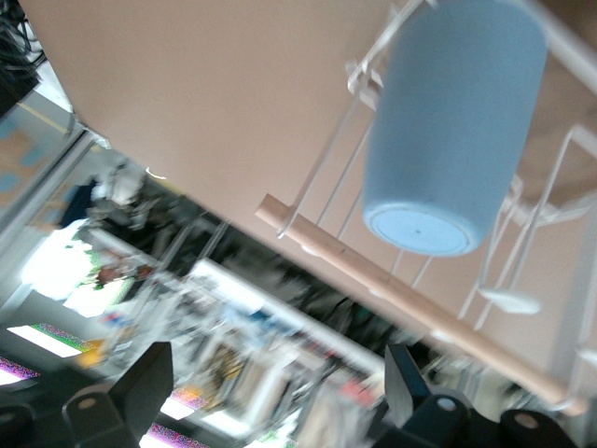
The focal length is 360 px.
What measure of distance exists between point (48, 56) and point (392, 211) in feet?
2.148

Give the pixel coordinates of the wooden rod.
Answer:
[373, 275]

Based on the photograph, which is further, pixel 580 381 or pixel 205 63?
pixel 205 63

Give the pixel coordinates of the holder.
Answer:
(317,178)

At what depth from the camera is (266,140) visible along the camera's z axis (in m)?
0.479

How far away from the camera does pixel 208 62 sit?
1.292ft

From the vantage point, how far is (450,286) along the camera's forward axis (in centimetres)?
60.4

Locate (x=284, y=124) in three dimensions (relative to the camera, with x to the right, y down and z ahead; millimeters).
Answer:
(-19, -122, 428)

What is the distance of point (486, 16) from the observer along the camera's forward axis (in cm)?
17.2

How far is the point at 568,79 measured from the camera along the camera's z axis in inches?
9.12

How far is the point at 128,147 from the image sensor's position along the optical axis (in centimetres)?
75.9

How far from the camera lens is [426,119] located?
16.3 cm

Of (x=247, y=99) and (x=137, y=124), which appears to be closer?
(x=247, y=99)

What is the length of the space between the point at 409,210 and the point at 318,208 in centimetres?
43.4

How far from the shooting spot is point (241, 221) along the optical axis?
33.30 inches

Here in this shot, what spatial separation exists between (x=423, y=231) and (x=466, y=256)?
1.216 feet

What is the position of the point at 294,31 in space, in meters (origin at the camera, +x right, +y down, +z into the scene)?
(-0.006, -0.166, 0.303)

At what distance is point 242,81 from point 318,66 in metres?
0.107
